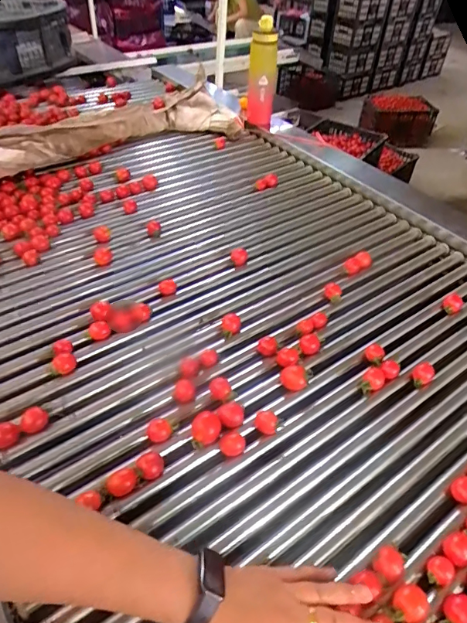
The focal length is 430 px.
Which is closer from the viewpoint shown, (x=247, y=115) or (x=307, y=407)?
(x=307, y=407)

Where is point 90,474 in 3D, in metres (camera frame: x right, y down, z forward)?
(-0.163, 0.186, 0.493)

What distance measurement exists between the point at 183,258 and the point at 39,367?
0.990 feet

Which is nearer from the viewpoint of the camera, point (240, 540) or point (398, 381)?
point (240, 540)

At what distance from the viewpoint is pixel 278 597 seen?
362 millimetres

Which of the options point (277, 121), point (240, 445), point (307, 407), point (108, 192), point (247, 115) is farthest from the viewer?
point (277, 121)

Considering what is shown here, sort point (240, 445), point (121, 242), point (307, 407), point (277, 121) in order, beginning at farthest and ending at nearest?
1. point (277, 121)
2. point (121, 242)
3. point (307, 407)
4. point (240, 445)

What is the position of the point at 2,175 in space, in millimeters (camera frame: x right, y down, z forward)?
(-439, -258, 819)

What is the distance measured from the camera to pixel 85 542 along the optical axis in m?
0.324

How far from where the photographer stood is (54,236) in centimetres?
75.6

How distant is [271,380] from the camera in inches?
23.07

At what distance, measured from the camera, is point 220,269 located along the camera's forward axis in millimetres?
744

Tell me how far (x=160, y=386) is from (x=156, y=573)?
260mm

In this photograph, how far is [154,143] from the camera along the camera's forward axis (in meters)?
1.012

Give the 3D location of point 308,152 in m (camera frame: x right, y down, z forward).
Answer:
(0.177, -0.372, 1.010)

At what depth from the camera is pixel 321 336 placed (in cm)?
64.3

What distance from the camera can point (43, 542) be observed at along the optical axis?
0.313 m

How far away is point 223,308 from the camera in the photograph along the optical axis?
2.246ft

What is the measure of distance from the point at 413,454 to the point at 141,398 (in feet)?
1.121

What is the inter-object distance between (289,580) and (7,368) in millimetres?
431

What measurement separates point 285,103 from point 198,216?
60.39 inches

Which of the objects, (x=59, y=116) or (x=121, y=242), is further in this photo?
(x=59, y=116)

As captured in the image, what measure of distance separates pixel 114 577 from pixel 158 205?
0.672 meters
